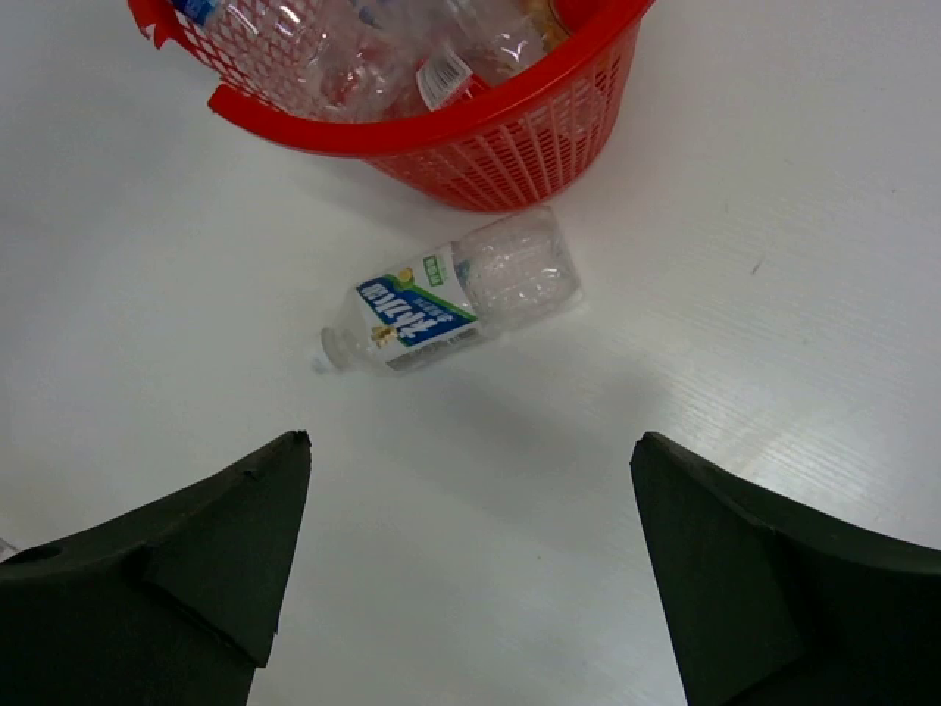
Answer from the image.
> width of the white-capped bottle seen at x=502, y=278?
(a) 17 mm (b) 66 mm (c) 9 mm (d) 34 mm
b
